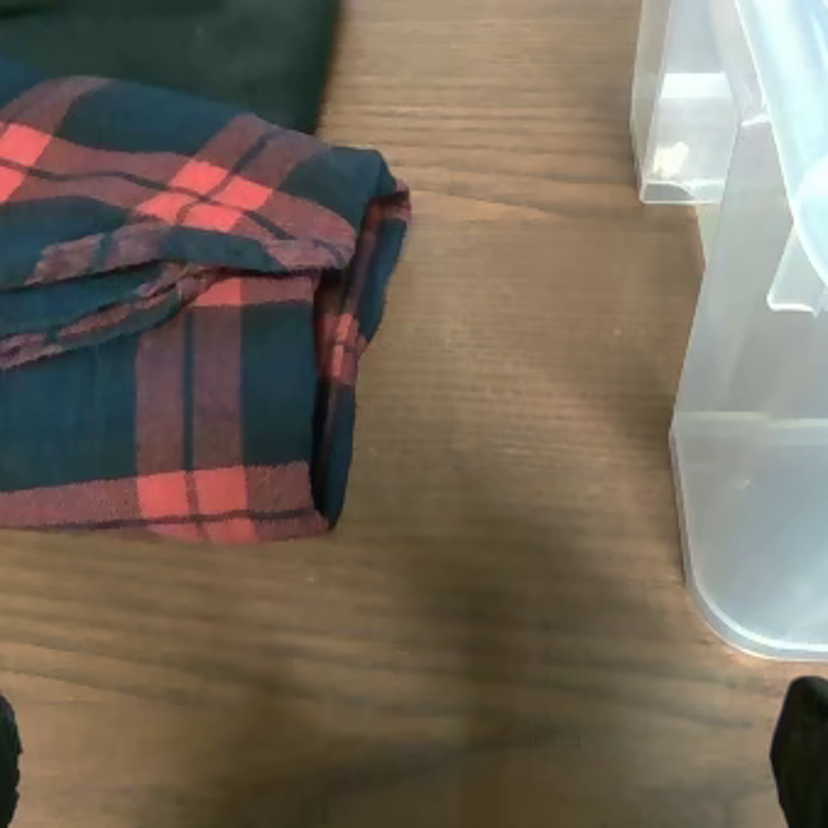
Lining my fingers up with the black garment at (x=229, y=50) takes a sideways move of five centimetres to the left.
The estimated depth of the black garment at (x=229, y=50) from the camera is twenty-nine centimetres.
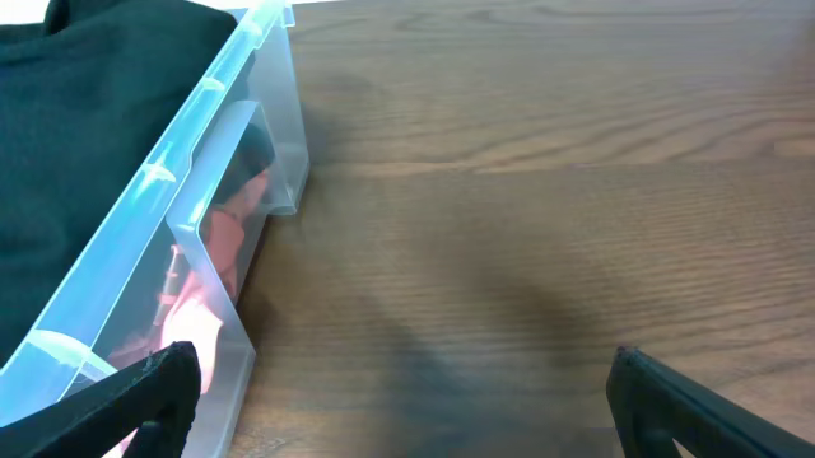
Lining my fingers up with the black garment at (x=103, y=68) takes a sideways move of thirteen centimetres to the left.
The estimated depth of the black garment at (x=103, y=68) from the camera is eighteen centimetres.
